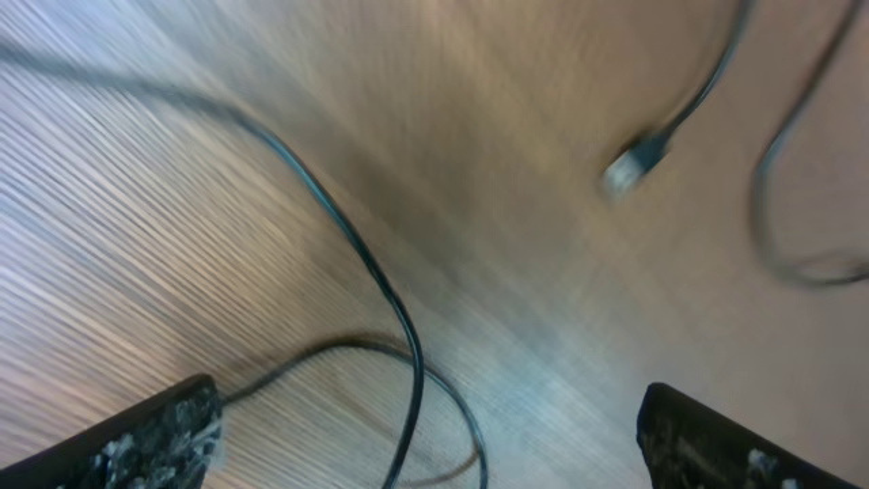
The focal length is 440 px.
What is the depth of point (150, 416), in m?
0.072
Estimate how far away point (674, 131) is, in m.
0.196
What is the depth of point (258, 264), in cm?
15.2
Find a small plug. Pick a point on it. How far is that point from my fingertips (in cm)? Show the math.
Where the fingertips would meet: pixel (431, 401), depth ≈ 9.5 cm
Small plug: pixel (644, 154), depth ≈ 19.2 cm
Forward = object depth - fingertip depth = 19.2 - 9.5 = 9.7 cm
Right of the fingertips ≈ 9.2 cm
Down from the fingertips ≈ -7.3 cm
Total distance = √(forward² + right² + down²) = √(9.7² + 9.2² + (-7.3)²) = 15.2 cm
